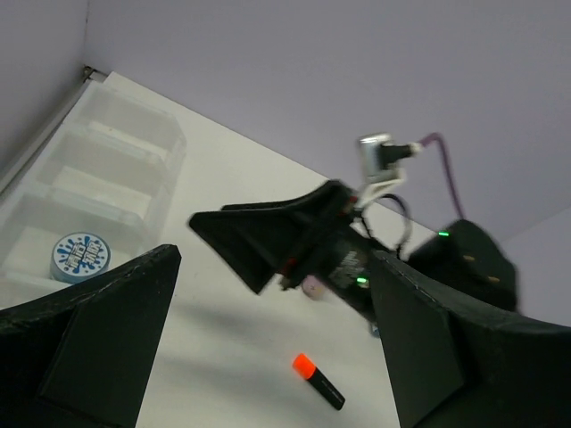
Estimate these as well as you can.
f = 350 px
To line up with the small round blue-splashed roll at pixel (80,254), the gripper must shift left.
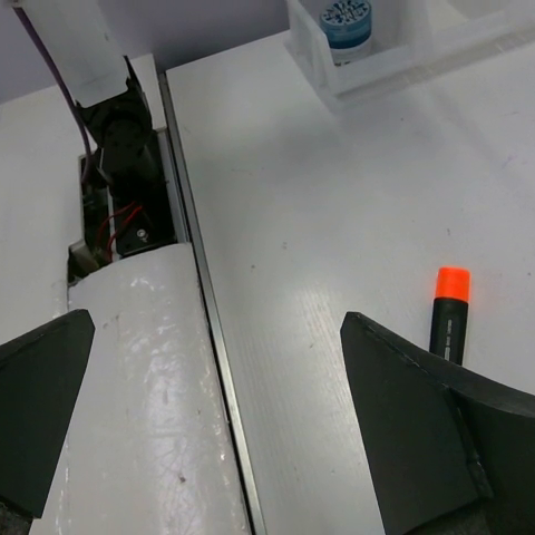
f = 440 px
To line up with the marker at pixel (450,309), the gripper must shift right.
